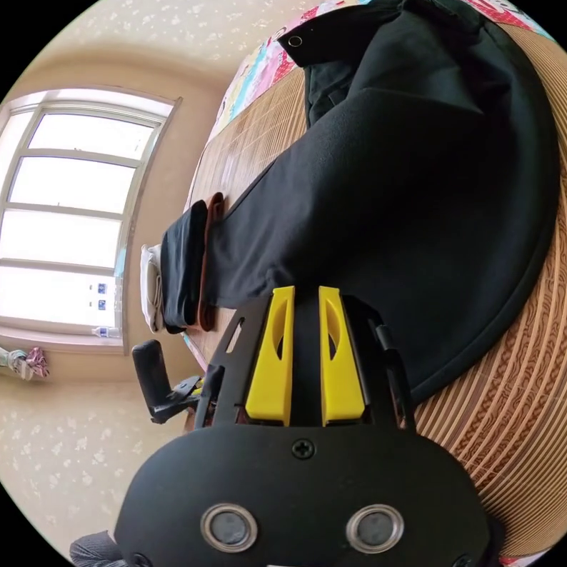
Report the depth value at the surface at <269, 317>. Maybe 0.097m.
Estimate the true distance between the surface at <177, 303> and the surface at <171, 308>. I get 0.059m.
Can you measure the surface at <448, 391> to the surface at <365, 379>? I get 0.147m.
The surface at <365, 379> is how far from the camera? The depth is 0.063m.
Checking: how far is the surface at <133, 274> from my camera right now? Maybe 1.214m.
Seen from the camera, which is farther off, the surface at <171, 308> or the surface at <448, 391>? The more distant is the surface at <171, 308>.
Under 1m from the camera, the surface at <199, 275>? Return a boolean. true
